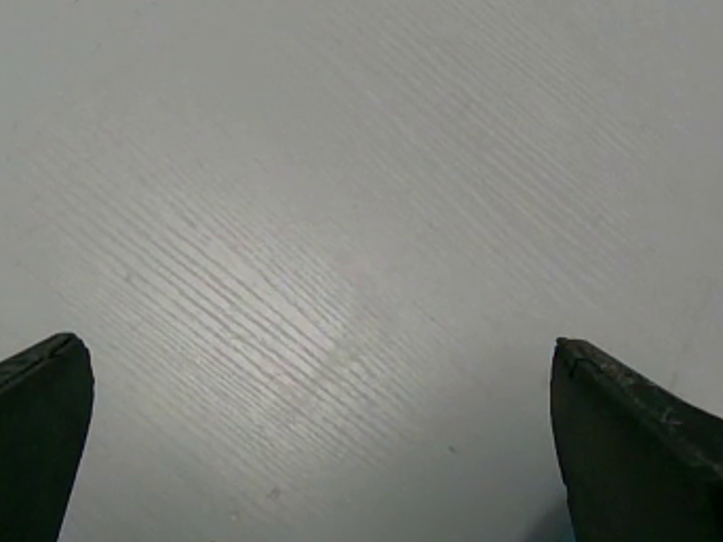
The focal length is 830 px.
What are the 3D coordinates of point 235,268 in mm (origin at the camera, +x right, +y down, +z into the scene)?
(-50, -1, 324)

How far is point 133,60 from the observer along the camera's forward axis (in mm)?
327

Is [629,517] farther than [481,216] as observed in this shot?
No

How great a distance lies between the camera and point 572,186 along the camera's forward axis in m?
0.38

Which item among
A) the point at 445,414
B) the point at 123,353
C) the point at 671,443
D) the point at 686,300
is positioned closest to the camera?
the point at 671,443

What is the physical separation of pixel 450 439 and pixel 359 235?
91 mm

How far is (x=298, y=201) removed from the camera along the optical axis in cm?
33.7

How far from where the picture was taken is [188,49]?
1.099 ft

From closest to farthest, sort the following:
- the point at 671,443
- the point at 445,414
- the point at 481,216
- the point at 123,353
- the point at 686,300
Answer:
the point at 671,443 < the point at 123,353 < the point at 445,414 < the point at 481,216 < the point at 686,300

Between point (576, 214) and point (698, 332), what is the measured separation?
0.08m

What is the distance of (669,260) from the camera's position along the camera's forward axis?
38.6 centimetres

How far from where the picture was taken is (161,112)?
0.33 m

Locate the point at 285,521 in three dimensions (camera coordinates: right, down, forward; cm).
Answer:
(-2.9, 9.4, 31.2)

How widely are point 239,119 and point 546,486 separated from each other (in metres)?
0.20

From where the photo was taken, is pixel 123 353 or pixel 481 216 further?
pixel 481 216

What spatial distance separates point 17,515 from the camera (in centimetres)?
11.7

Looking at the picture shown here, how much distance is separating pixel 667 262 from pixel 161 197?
231mm

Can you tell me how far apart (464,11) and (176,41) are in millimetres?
133

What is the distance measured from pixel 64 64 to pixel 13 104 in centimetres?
2.5

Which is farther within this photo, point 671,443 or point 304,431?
point 304,431

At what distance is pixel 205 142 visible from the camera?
33.0 centimetres

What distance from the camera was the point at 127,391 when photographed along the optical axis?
0.995 feet

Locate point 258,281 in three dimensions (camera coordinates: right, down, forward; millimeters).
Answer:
(-41, 4, 326)
